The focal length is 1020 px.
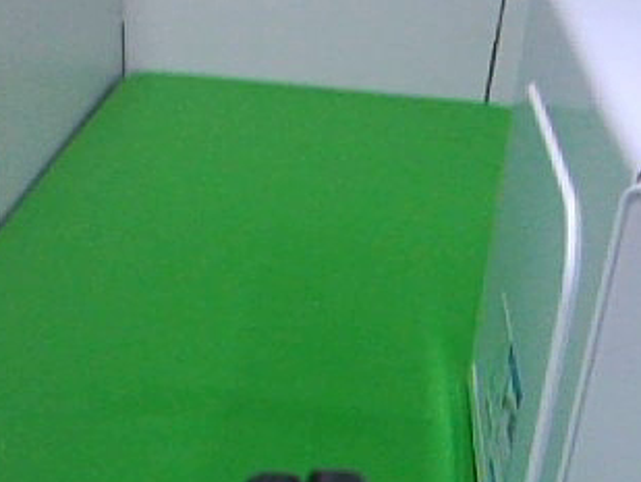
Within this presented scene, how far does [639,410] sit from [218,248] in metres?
0.51

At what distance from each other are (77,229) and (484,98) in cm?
45.7

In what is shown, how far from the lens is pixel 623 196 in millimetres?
266

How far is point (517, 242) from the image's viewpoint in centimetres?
43.6

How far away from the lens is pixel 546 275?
1.163ft

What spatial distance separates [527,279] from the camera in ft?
1.30

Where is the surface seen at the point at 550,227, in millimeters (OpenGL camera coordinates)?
(80, 5, -357)

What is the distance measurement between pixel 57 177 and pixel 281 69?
0.29m

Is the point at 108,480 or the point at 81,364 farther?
the point at 81,364

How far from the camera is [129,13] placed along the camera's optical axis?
1.03 meters

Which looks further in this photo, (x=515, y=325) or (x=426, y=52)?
(x=426, y=52)

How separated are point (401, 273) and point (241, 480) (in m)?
0.25

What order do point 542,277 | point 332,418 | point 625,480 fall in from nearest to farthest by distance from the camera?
1. point 625,480
2. point 542,277
3. point 332,418

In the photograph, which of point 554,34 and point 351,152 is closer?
point 554,34

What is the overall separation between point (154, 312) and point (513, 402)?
32.9 cm

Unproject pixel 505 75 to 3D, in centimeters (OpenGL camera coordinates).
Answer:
(18.2, 16.2, -102.1)

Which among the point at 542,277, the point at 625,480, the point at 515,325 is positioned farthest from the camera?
the point at 515,325

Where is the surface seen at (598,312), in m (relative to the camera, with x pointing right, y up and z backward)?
(0.075, -0.020, -0.279)

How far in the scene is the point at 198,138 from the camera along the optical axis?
0.94 meters

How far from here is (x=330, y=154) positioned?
3.021ft

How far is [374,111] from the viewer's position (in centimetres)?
102.0

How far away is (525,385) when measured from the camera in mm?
376

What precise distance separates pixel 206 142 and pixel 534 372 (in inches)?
23.94
